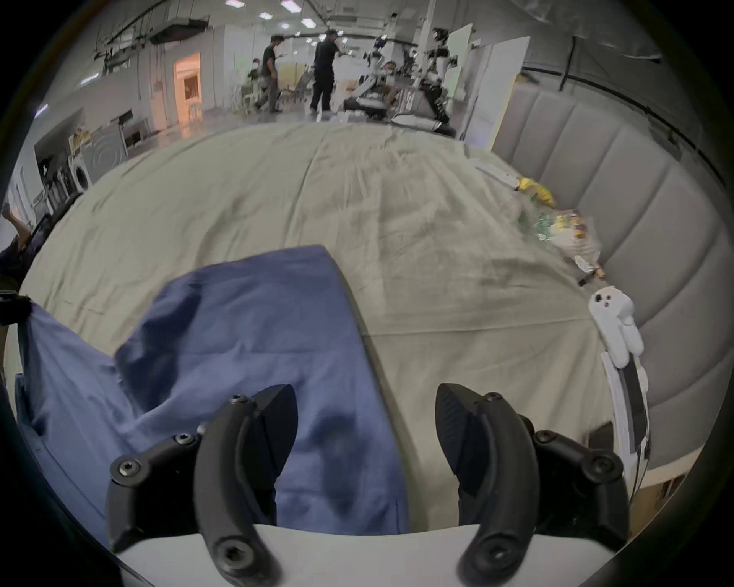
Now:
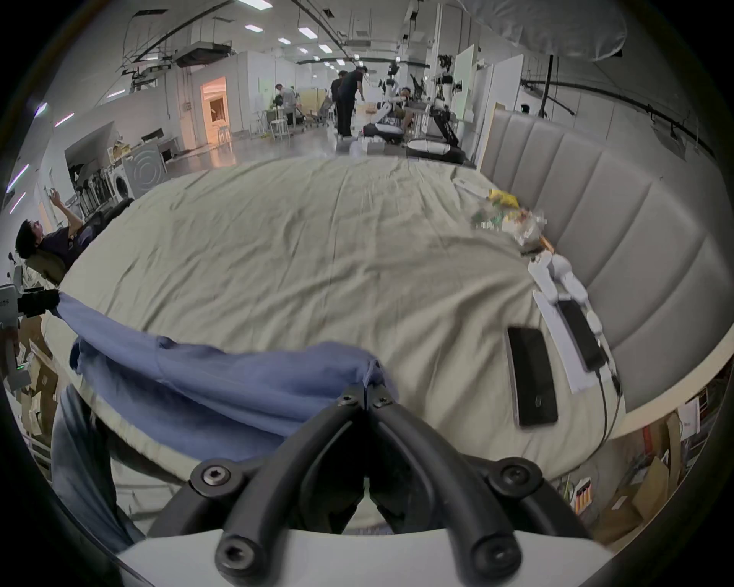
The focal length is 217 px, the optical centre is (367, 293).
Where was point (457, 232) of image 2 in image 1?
[512, 250]
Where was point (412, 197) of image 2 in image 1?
[426, 179]
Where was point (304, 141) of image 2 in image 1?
[280, 116]
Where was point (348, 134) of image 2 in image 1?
[326, 108]
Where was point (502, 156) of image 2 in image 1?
[528, 137]
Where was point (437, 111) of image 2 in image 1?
[428, 85]
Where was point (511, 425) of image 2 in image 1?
out of view
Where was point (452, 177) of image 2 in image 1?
[467, 155]
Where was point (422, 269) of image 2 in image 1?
[480, 346]
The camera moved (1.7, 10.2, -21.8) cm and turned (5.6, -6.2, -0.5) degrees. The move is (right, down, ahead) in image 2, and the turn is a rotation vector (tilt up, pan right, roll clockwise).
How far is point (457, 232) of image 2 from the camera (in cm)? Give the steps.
Match in image 1: (512, 250)
Lens distortion: too large to triangulate
Depth by eye ≈ 44.8 cm
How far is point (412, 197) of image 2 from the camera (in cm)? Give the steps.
Match in image 1: (426, 179)
Lens distortion: too large to triangulate
Depth by eye ≈ 56.2 cm
